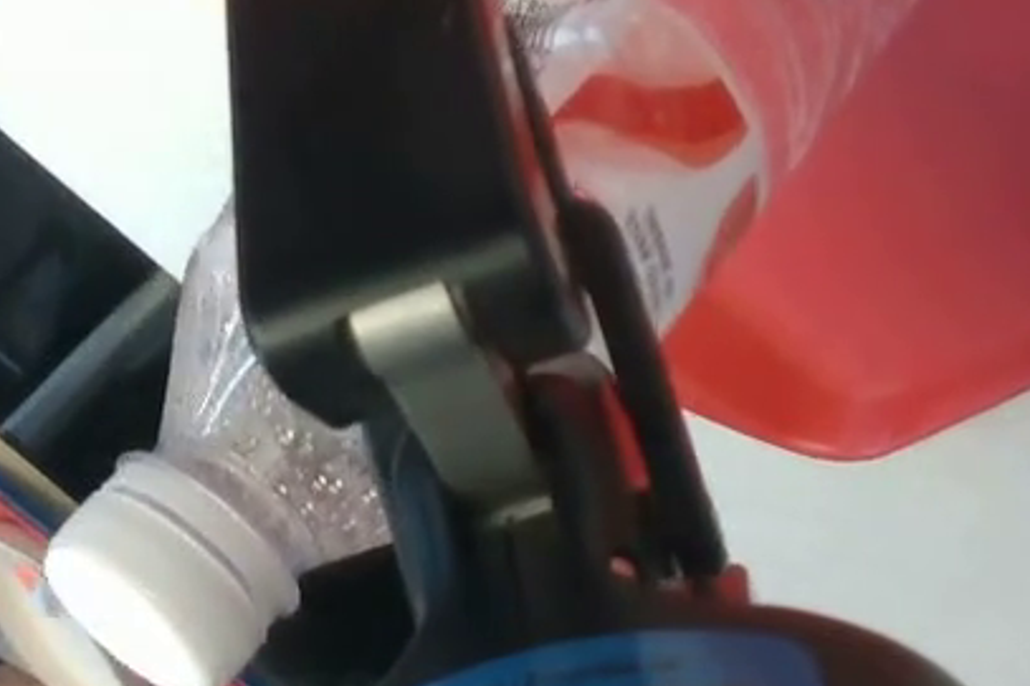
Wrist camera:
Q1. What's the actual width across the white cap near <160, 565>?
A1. around 3.2 cm

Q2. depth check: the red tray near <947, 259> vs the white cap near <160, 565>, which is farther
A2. the red tray

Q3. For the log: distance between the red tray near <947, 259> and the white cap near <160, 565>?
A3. around 25.5 cm

